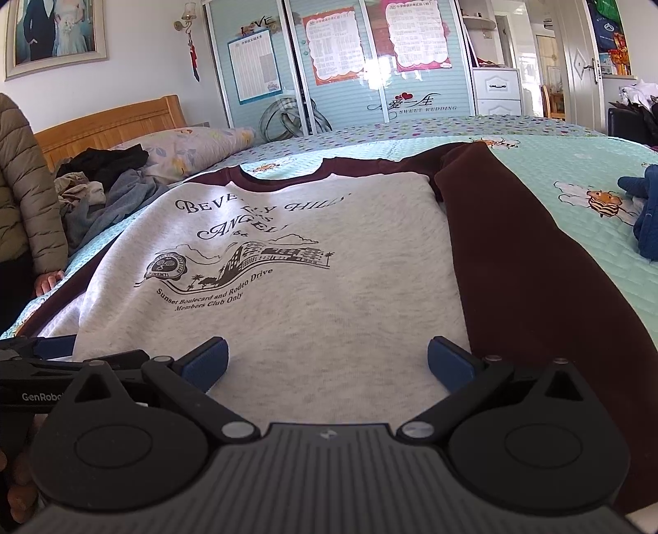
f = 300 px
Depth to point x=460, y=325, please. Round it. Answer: 6 in
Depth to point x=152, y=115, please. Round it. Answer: 63 in
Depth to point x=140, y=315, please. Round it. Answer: 7 in
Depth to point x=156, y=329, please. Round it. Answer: 7 in
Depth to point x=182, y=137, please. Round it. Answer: 50 in
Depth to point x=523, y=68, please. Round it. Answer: 78 in
